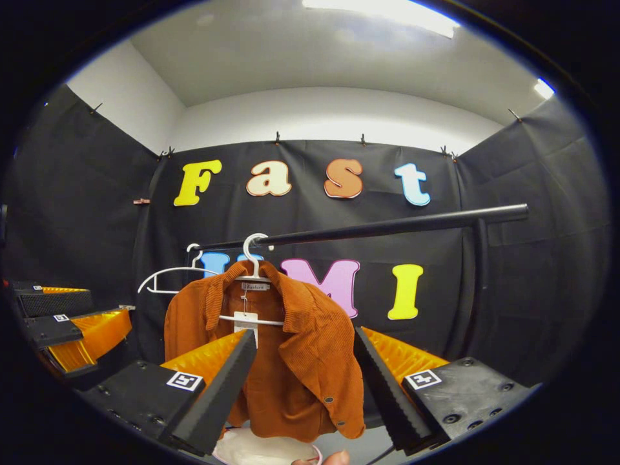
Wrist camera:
Input: Please report the distance between the lens and the surface at (134, 264). (in centimetres)
Output: 85.5 cm.
Input: From this vantage point, how far off is the black metal rail at (392, 226)? (in centimetres)
Output: 23.5 cm.
Input: What's the length of the vector from the surface at (344, 84) to the black metal rail at (392, 226)? (in centimetres)
Output: 242.4 cm.
Input: Which one is more distant from the lens: the surface at (265, 202) or the surface at (238, 276)?
Output: The surface at (265, 202).
Input: Need depth of the surface at (434, 326) from the camera. (in centimetres)
Output: 78.7 cm.
Input: Between the surface at (265, 202) and the surface at (238, 276), how far is it? (in centimetres)
Output: 71.1 cm.
